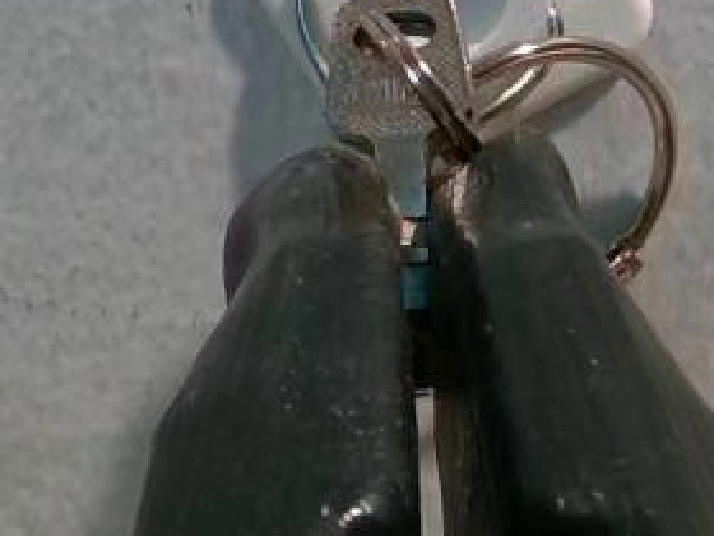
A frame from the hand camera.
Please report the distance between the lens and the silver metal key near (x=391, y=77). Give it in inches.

4.4

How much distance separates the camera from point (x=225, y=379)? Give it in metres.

0.068

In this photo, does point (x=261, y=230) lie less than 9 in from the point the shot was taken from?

Yep.

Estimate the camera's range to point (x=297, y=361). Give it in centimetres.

6.7

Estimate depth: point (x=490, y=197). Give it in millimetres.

94

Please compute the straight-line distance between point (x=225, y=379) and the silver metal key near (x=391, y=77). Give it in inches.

2.1

